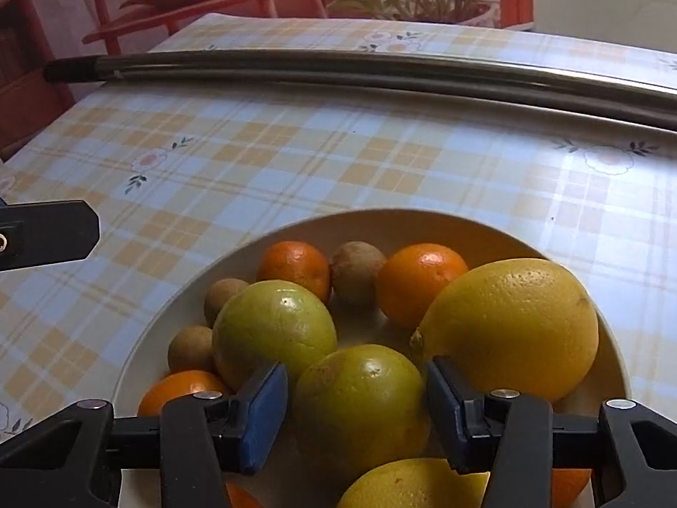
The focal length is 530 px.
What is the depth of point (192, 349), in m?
0.21
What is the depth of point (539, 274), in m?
0.17
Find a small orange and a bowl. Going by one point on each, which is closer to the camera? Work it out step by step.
Small orange: pixel (419, 270), depth ≈ 21.6 cm
Bowl: pixel (285, 485), depth ≈ 18.6 cm
Depths: 18.6 < 21.6
Closer to the camera: bowl
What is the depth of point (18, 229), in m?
0.13
